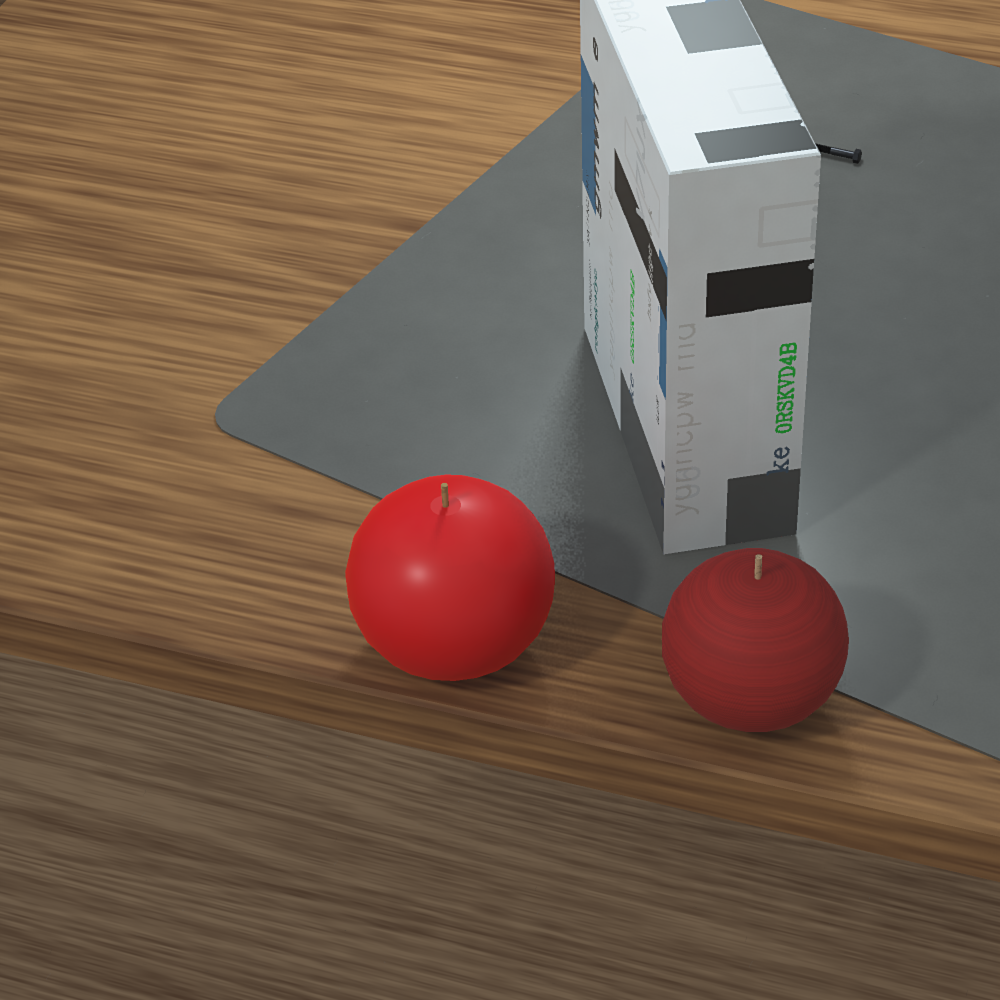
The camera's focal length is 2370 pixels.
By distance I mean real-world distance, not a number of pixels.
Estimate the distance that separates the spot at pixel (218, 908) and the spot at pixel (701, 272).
approximately 127.5 cm
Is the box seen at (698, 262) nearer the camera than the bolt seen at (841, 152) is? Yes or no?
yes
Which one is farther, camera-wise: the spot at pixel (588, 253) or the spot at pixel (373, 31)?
the spot at pixel (373, 31)
